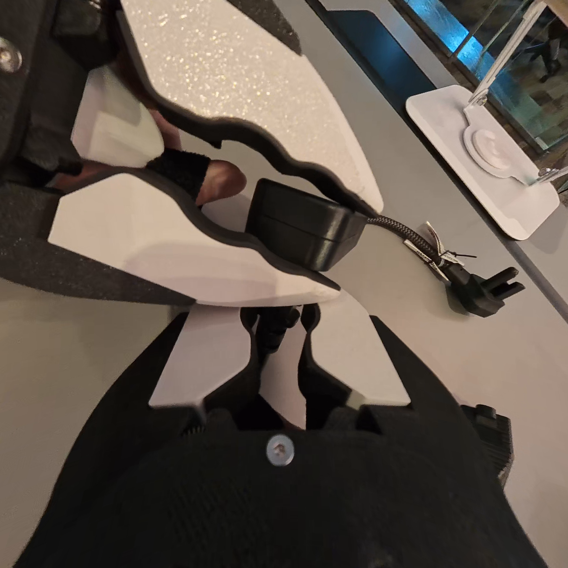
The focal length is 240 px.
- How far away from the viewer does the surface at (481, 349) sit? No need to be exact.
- 8 inches
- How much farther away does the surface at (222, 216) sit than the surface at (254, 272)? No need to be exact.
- 4 inches
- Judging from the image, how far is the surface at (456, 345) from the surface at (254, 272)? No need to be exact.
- 8 inches
